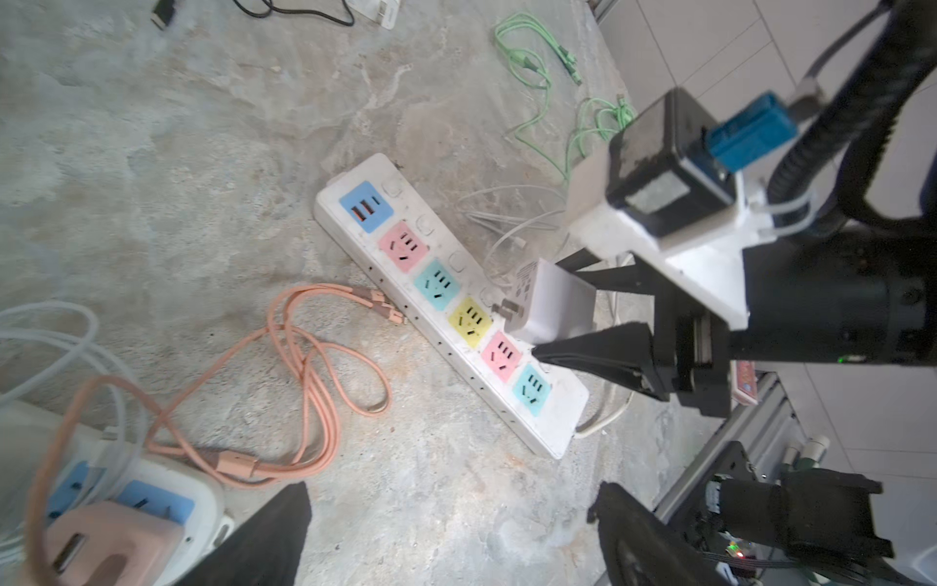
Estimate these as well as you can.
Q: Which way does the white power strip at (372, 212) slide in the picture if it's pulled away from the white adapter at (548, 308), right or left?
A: left
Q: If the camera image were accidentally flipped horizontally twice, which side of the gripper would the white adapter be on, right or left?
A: right
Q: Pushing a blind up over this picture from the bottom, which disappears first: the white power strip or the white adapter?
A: the white adapter
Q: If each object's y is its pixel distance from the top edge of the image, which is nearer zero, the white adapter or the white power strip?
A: the white power strip
